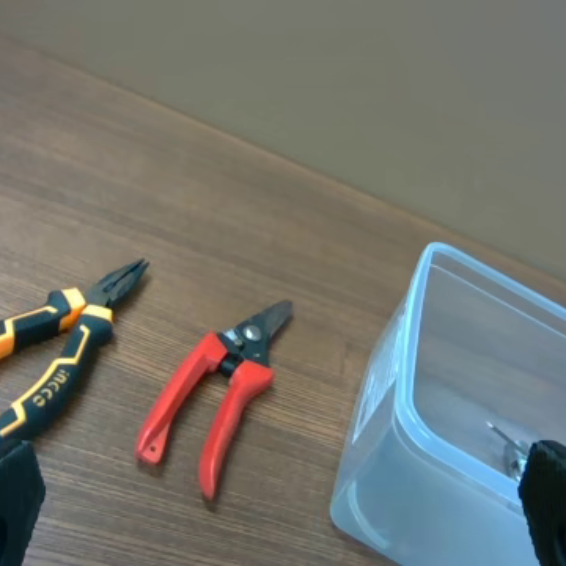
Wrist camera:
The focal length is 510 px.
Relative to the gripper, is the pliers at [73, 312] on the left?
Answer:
Yes
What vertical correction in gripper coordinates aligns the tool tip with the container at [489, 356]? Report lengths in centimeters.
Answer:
In the gripper's frame, the vertical correction needed to align with the container at [489, 356] is 13 centimeters down.
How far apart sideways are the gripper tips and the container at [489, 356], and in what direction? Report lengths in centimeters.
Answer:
The horizontal offset in the image from the tool tip to the container at [489, 356] is 15 centimeters right.
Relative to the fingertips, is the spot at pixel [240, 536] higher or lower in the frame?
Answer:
In the frame, the spot at pixel [240, 536] appears lower than the fingertips.
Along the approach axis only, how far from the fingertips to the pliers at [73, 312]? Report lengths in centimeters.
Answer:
The remaining forward travel before the fingers are even with the pliers at [73, 312] is 18 centimeters.
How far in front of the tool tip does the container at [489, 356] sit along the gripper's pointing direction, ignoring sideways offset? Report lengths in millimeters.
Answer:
Counting only the direction the gripper points, the container at [489, 356] is ahead of the jaw tips by 234 millimeters.
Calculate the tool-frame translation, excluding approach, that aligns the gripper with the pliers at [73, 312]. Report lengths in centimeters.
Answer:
To line the gripper up with the pliers at [73, 312] in its own frame, it should move 12 centimeters left and 7 centimeters down.
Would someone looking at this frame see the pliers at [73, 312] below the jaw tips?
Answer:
No.
